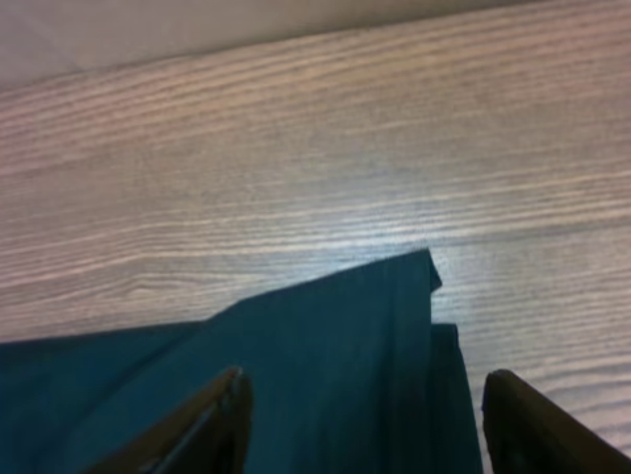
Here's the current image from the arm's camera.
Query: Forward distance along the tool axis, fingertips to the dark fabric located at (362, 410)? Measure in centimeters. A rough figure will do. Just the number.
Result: 11
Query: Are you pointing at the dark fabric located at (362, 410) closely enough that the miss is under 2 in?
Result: no
